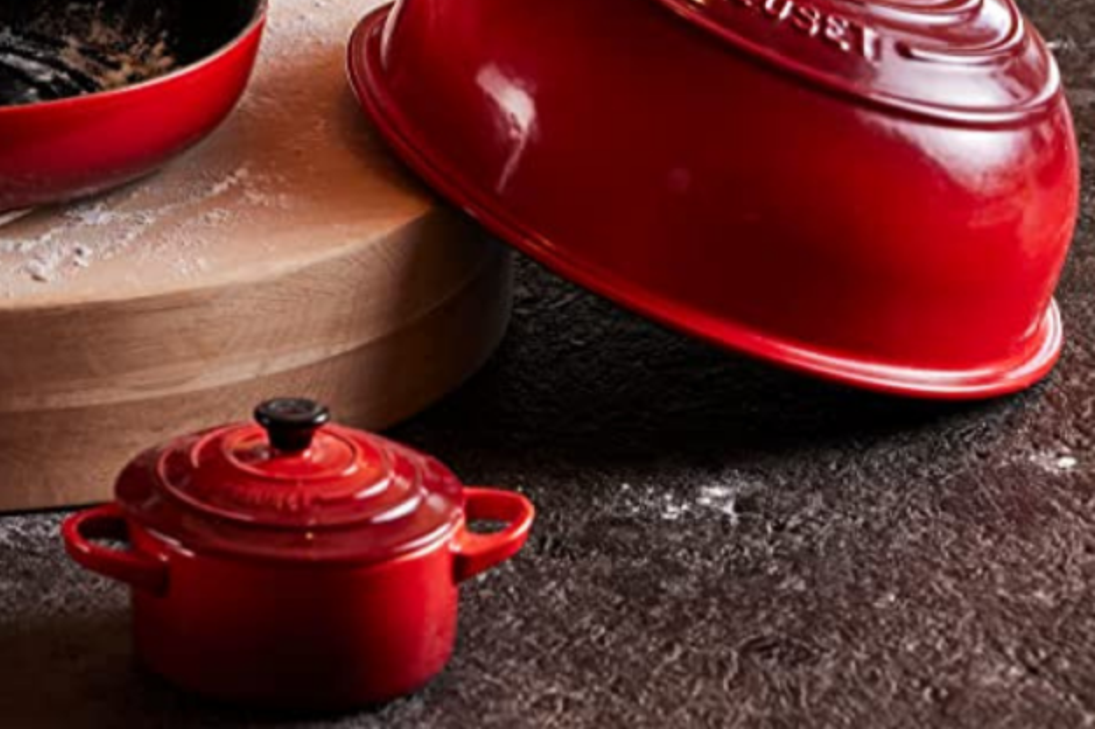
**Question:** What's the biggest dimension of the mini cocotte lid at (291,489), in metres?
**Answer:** 0.10 metres

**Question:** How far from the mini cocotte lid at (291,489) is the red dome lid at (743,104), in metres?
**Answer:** 0.21 metres

